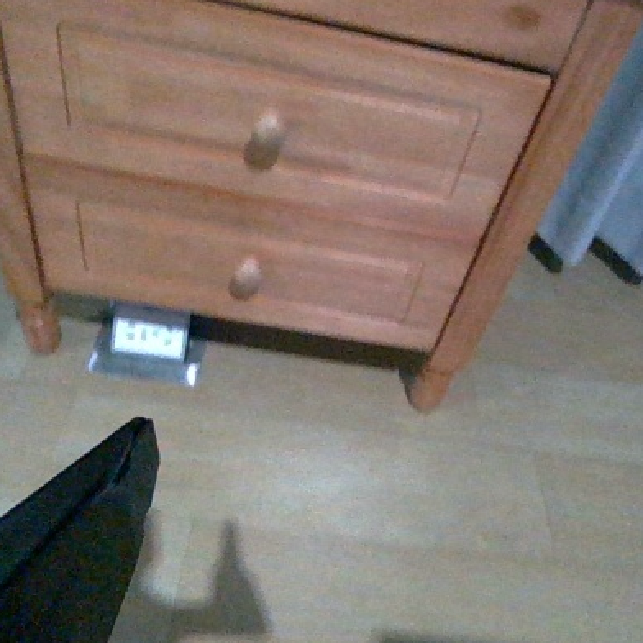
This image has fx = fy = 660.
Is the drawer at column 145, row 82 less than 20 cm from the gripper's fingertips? nope
